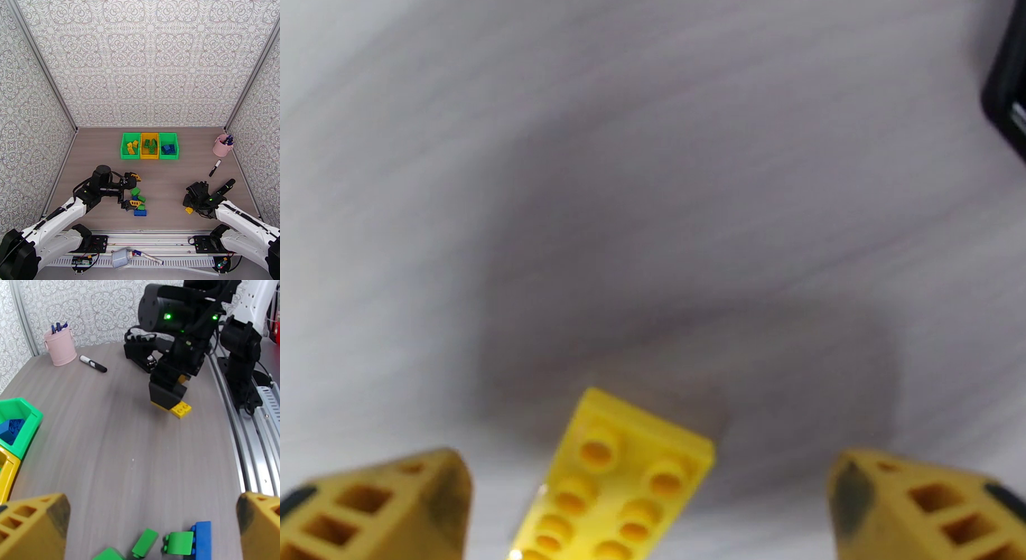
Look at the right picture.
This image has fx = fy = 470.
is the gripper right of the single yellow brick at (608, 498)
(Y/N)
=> Y
